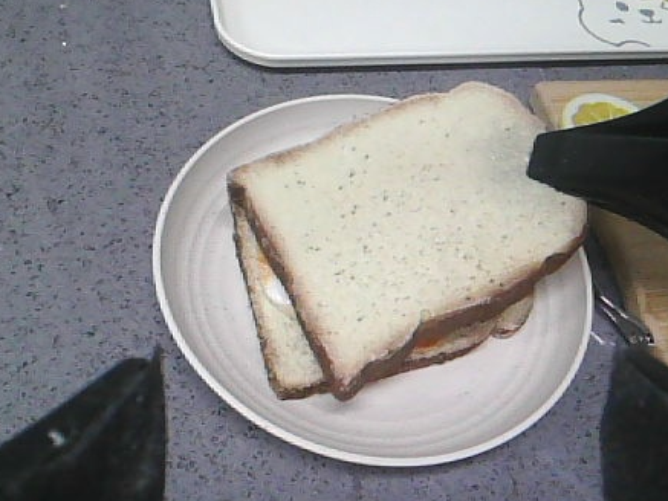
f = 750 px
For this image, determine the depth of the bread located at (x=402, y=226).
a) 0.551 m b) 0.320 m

b)

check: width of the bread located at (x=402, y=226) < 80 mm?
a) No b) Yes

a)

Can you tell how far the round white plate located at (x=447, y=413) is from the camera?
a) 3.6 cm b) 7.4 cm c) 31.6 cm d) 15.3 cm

c)

